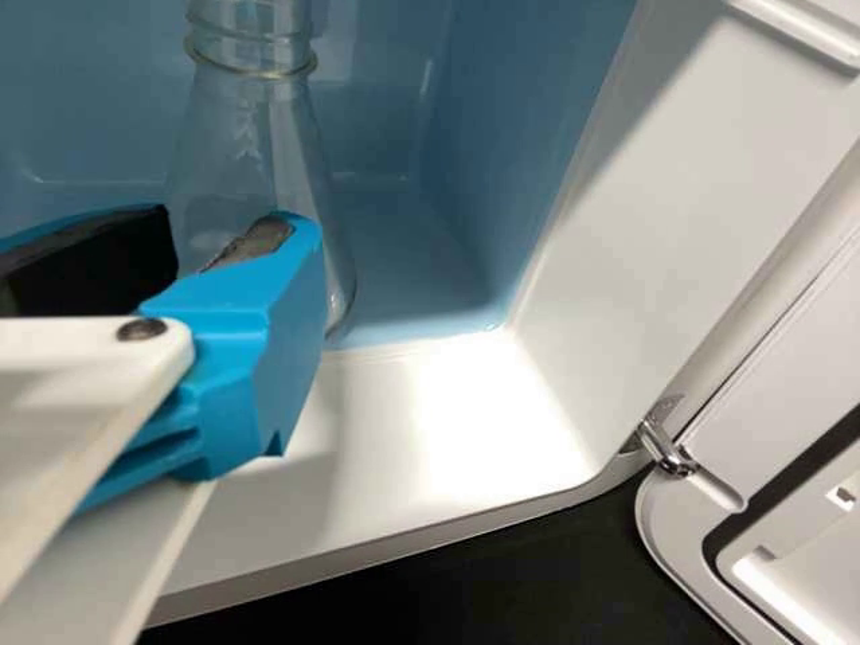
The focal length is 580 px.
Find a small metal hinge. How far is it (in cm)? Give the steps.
Position in the image: (673, 460)
Edge pixels: (655, 403), (672, 475)
Size in pixels = √((672 − 655)² + (475 − 403)²) = 74 px
Actual size ≈ 2.4 cm
Distance = focal length × actual size ÷ size in pixels = 580 × 2.4 ÷ 74 = 18.8 cm
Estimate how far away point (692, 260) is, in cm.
17.2
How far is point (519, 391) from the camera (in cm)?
24.5
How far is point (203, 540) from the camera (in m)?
0.181
